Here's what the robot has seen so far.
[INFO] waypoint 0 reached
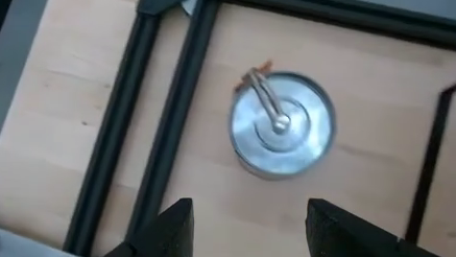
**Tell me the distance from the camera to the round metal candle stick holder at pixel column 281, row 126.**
Estimated at 23.9 centimeters.

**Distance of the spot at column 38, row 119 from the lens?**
Roughly 34.6 centimeters.

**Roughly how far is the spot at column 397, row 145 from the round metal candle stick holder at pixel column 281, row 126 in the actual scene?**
~14.5 centimeters

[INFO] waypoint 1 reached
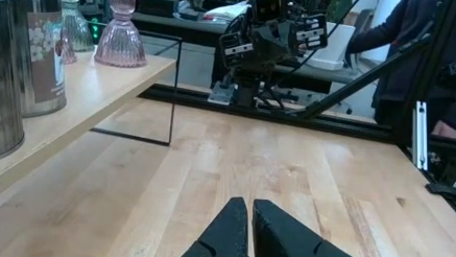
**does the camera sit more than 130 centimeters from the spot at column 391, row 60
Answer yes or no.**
no

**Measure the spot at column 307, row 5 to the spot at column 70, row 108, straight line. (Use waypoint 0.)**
The distance is about 26.0 centimeters.

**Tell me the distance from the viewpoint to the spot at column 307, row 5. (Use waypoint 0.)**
Roughly 34.4 centimeters.

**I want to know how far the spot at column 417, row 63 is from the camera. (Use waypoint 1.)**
Close to 73.2 centimeters.

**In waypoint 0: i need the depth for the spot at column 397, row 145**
I'd estimate 31.8 centimeters.

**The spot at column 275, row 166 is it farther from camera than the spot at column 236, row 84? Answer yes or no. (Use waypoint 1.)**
no

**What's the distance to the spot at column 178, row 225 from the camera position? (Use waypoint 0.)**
I'd estimate 8.3 centimeters.

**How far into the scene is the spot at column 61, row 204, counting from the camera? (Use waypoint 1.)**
The depth is 38.7 centimeters.

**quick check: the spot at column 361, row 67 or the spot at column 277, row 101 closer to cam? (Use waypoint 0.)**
The spot at column 277, row 101, it seems.

